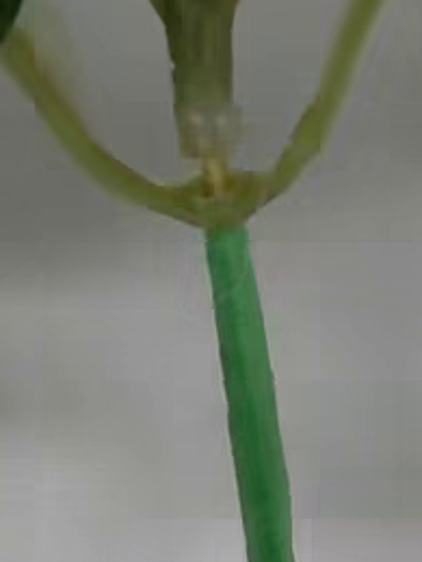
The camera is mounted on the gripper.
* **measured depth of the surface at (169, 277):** 106 mm
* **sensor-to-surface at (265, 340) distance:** 102 mm
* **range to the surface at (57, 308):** 112 mm
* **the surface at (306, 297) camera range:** 101 mm
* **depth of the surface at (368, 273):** 98 mm
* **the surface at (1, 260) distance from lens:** 112 mm
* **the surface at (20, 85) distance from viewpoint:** 104 mm
